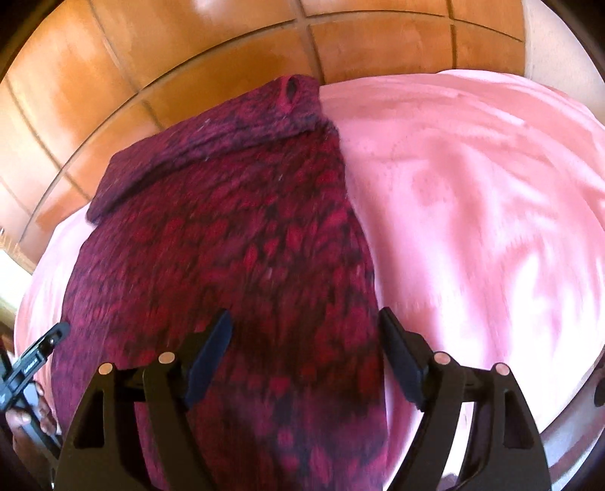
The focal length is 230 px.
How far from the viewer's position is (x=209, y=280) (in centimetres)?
14.0

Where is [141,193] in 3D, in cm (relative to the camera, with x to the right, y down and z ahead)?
(-20.5, -7.9, 24.4)

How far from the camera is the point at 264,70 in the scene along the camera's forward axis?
1.275ft

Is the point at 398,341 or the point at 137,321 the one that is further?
the point at 137,321

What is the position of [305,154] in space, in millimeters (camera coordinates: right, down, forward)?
(5, -86, 187)

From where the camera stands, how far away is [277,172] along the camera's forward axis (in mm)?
183

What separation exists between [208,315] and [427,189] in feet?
0.571

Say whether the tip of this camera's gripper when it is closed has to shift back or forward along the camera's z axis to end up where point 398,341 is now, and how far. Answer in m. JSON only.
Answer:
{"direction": "back", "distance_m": 0.047}

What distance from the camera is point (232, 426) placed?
3.40 inches

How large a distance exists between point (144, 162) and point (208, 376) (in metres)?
0.296

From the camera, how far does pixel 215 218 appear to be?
0.172 m

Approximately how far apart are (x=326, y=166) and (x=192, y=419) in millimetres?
192

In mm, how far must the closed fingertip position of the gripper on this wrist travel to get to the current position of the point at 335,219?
63

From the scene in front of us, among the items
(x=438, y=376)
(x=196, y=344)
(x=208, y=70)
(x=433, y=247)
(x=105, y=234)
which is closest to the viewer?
(x=438, y=376)

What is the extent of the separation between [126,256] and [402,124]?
12.93 inches

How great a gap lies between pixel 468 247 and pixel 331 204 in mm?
96

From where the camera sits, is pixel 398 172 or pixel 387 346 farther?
pixel 398 172

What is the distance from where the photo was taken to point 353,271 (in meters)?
0.118

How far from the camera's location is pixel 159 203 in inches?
8.43

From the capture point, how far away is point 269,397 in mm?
91

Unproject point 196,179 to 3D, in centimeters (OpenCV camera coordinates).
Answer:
(-10.8, -7.8, 21.6)

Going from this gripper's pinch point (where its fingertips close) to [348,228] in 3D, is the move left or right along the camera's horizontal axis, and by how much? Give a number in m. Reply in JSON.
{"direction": "right", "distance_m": 0.027}

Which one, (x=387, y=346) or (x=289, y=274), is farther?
(x=289, y=274)

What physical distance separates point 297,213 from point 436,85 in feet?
1.388

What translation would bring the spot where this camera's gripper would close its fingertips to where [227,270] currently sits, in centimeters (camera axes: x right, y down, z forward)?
(-4.6, -2.7, 1.1)

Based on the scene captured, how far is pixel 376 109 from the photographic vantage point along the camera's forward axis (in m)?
0.257

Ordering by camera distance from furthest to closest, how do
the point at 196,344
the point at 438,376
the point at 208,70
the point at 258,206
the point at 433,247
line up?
the point at 208,70 > the point at 258,206 > the point at 433,247 > the point at 196,344 > the point at 438,376
